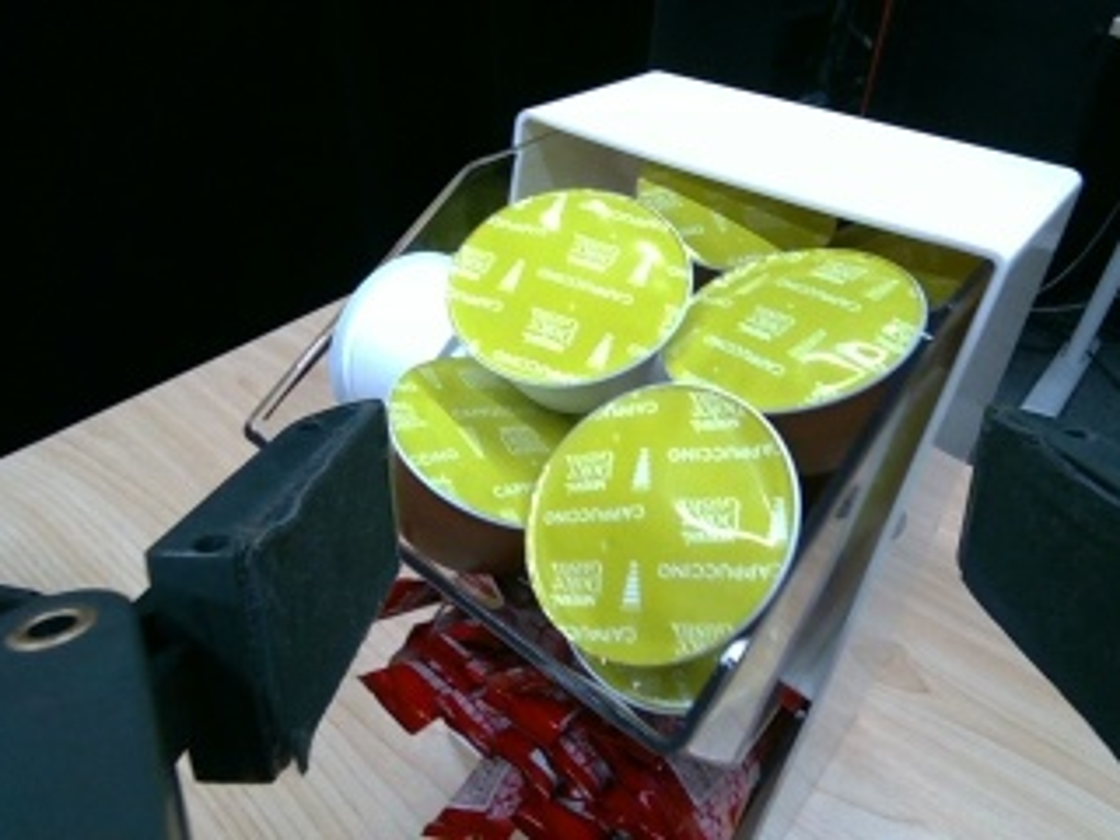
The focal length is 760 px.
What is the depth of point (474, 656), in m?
0.254
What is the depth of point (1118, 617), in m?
0.074
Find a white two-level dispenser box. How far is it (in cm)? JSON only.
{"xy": [974, 201], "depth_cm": 17.4}
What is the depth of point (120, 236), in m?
1.021
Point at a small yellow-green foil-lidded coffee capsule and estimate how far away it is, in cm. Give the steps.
Pixel: (663, 516)
Edges: (663, 386), (663, 663)
Span in the image = 663 - 386 = 277 px
Real span ~ 5.2 cm
Depth = focal length * real span / span in the image = 760 * 5.2 / 277 = 14.3 cm
